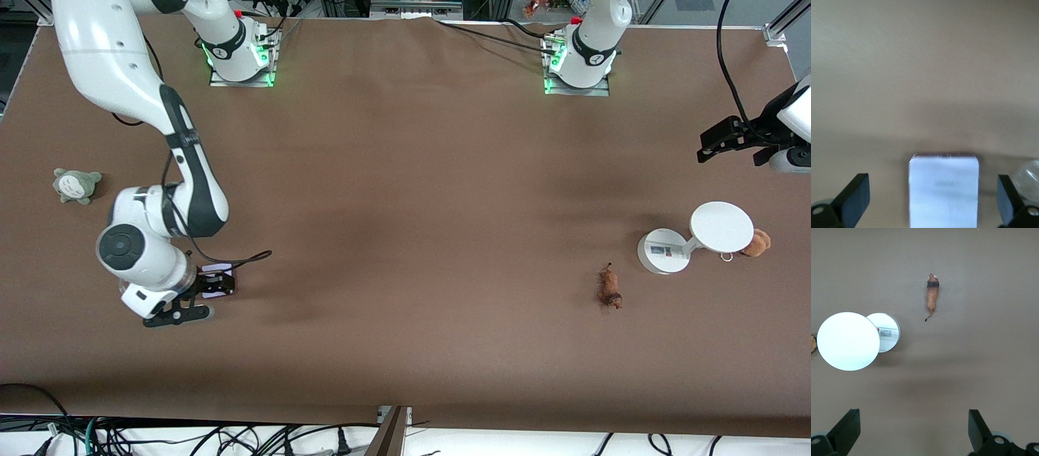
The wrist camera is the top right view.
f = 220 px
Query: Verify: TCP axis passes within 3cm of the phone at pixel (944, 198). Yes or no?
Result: No
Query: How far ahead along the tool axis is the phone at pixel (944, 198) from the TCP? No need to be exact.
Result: Something like 7cm.
